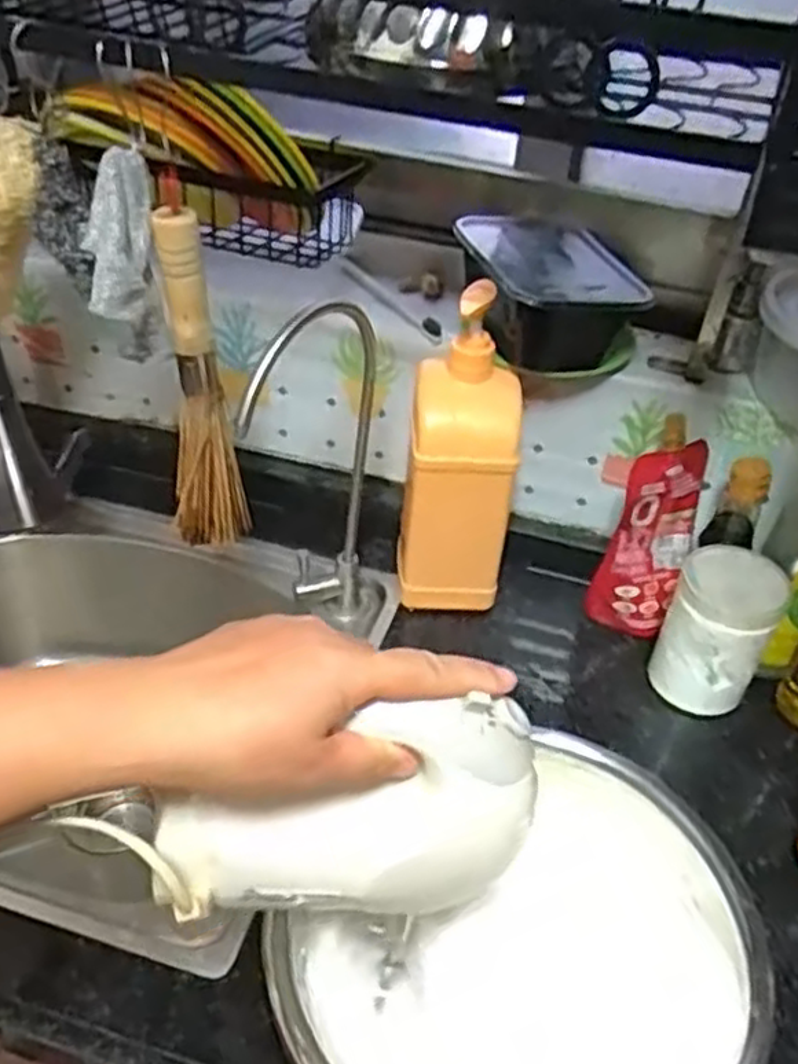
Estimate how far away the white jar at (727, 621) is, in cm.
73.7
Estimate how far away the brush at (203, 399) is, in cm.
62.5
